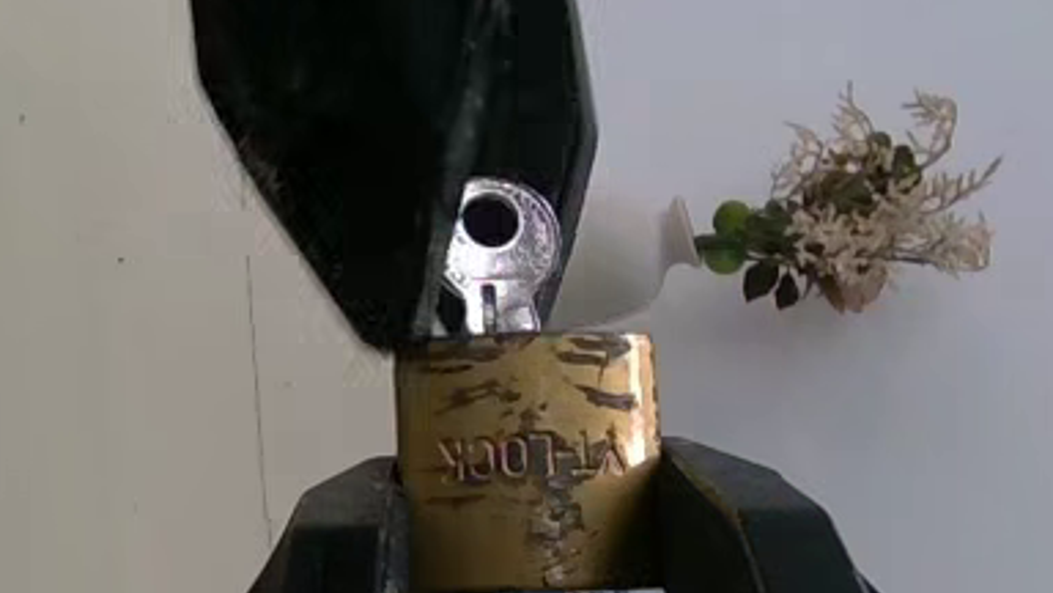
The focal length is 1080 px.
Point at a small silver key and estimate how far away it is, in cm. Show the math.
Pixel: (500, 264)
Edge pixels: (450, 247), (553, 274)
Apparent size = √((553 - 450)² + (274 - 247)²) = 106 px
Real size ≈ 1.0 cm
Depth = focal length × real size / apparent size = 1080 × 1.0 / 106 = 10.2 cm
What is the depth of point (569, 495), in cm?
9.4
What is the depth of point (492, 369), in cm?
9.5
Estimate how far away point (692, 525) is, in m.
0.087
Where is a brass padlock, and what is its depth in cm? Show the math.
Pixel: (530, 435)
Edge pixels: (402, 468), (659, 458)
Apparent size = √((659 - 402)² + (468 - 458)²) = 257 px
Real size ≈ 2.3 cm
Depth = focal length × real size / apparent size = 1080 × 2.3 / 257 = 9.7 cm
